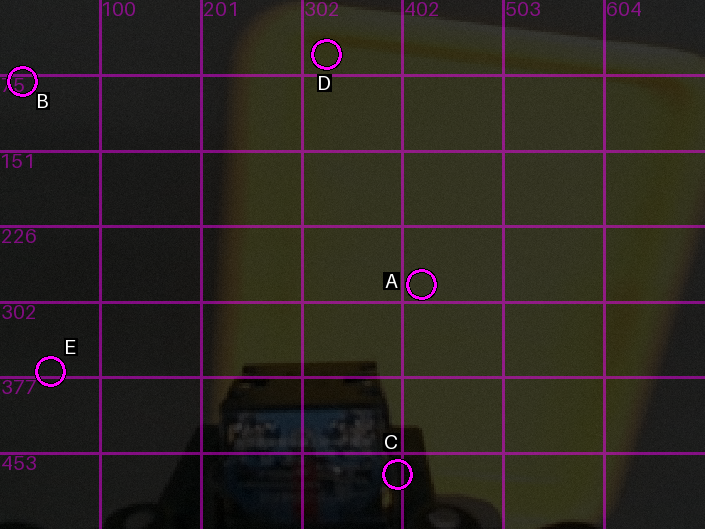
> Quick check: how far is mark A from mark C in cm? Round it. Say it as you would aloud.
Thirty-one centimetres
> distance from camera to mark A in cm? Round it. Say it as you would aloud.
Forty-four centimetres
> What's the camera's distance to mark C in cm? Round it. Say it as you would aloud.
Fourteen centimetres
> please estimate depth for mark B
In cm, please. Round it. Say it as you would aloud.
Thirty-nine centimetres
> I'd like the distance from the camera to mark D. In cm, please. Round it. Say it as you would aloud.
Thirty-nine centimetres
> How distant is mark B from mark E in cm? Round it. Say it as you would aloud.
Nineteen centimetres
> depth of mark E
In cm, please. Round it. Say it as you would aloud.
Forty-seven centimetres
